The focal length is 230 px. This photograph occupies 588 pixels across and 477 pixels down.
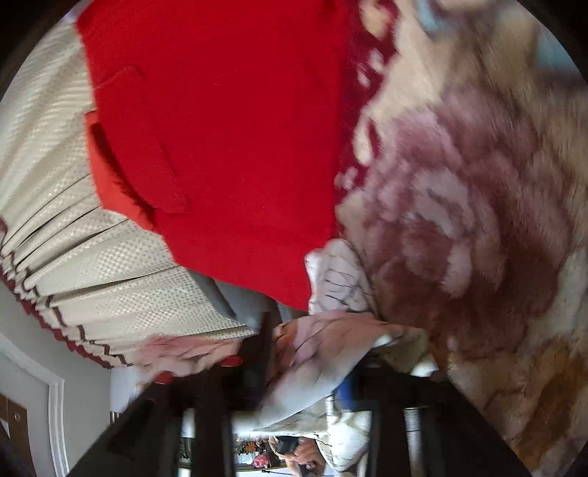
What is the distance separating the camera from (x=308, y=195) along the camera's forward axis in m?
0.373

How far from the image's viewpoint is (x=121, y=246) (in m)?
0.837

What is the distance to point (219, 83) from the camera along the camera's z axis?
253 mm

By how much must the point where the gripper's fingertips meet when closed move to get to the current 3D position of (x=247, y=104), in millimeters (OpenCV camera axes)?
(-77, -264, 146)

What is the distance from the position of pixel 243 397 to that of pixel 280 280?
50.5cm

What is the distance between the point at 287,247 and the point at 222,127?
0.930 ft

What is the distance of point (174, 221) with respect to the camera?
0.584 metres

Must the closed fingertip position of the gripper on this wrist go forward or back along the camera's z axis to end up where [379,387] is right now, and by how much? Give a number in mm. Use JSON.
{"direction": "back", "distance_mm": 63}

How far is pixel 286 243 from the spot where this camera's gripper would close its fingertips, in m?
0.366

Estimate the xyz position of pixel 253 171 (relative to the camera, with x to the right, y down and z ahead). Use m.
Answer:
(-0.078, -0.151, 0.377)

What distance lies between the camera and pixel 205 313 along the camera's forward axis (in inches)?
52.53

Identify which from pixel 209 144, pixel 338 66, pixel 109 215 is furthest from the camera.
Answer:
pixel 109 215

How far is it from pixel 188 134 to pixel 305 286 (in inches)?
17.31

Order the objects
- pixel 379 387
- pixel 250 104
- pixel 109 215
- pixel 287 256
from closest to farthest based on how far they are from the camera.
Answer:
pixel 379 387
pixel 250 104
pixel 287 256
pixel 109 215

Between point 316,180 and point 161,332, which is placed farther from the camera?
point 161,332

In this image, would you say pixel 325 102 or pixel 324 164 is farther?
pixel 324 164

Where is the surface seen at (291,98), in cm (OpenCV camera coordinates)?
(-0.8, -21.4, 24.9)

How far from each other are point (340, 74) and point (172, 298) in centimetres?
132.5

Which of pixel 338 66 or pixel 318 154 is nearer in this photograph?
pixel 338 66

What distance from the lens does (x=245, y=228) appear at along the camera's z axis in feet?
1.641

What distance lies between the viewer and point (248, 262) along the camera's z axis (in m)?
0.581

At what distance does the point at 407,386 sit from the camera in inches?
2.54

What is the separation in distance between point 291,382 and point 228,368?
2.6 centimetres

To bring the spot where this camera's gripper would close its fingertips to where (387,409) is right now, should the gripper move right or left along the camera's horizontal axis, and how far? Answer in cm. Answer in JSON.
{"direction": "right", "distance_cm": 2.7}

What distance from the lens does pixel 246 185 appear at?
40.8cm

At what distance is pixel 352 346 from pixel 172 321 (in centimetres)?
155.1

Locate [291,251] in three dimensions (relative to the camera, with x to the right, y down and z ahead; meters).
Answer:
(-0.014, -0.011, 0.499)
